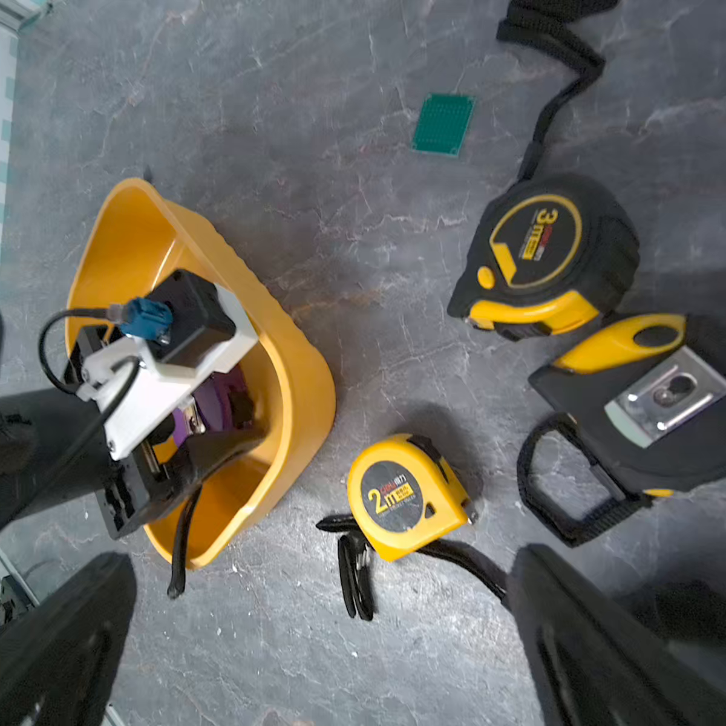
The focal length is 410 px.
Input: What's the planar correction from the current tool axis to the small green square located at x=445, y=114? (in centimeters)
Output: The gripper should go 6.8 centimeters right and 9.7 centimeters up.
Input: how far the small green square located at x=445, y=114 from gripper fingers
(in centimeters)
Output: Distance is 23.1 centimeters.
